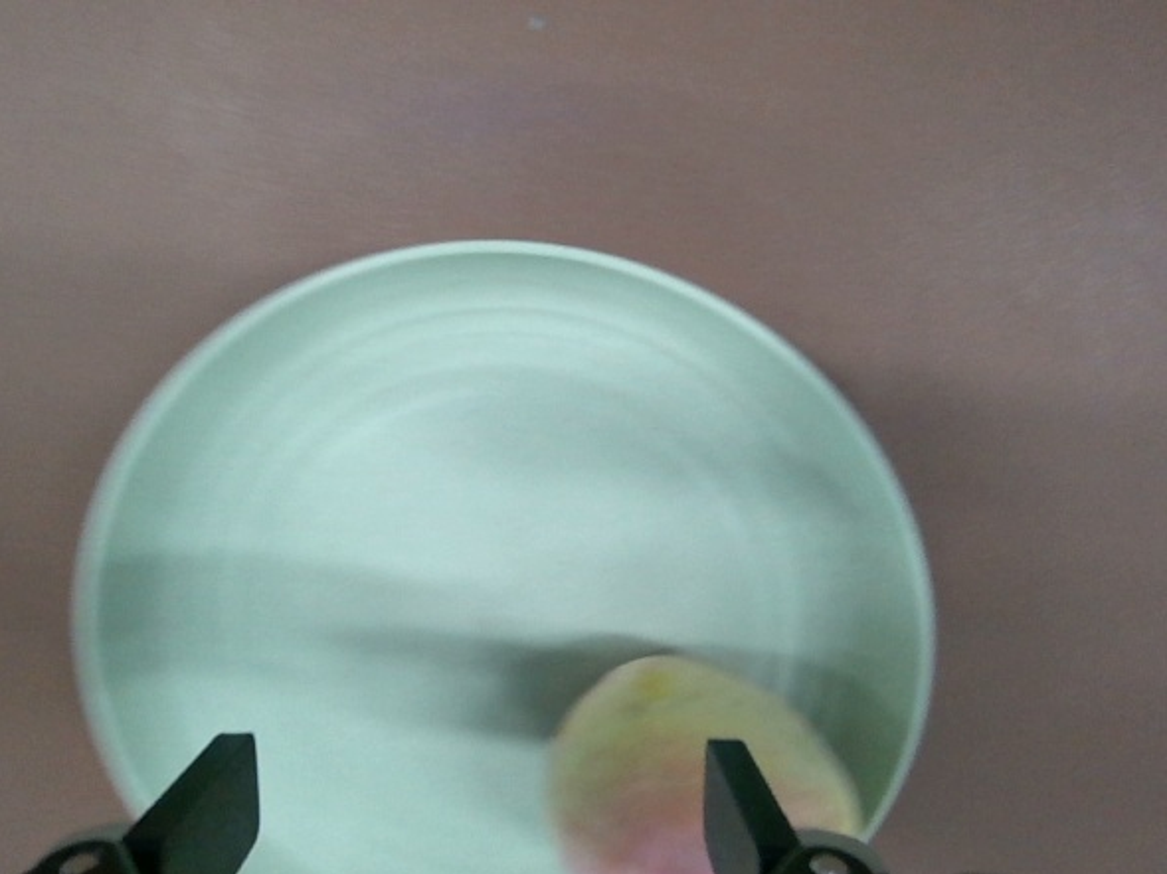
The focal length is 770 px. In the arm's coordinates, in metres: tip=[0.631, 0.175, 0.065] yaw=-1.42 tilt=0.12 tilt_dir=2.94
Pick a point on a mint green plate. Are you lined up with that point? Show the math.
Mint green plate: pixel (457, 479)
Spot straight below the gripper: (509, 627)
Error right in the picture: about -0.013 m
Error up in the picture: about 0.047 m
Picture right, in the arm's axes = (cos(yaw), sin(yaw)) = (cos(-1.42), sin(-1.42)) = (0.150, -0.989)
Picture up, in the arm's axes = (-sin(yaw), cos(yaw)) = (0.989, 0.150)
Move = error right * picture right + error up * picture up = -0.013 * (0.150, -0.989) + 0.047 * (0.989, 0.150) = (0.045, 0.020) m
Goal = tip + move = (0.631, 0.175) + (0.045, 0.020) = (0.676, 0.195) m
Length of the move = sqrt(0.045^2 + 0.020^2) = 0.049 m
Lined up (within 0.02 m)? 0.049 >= 0.02, so no
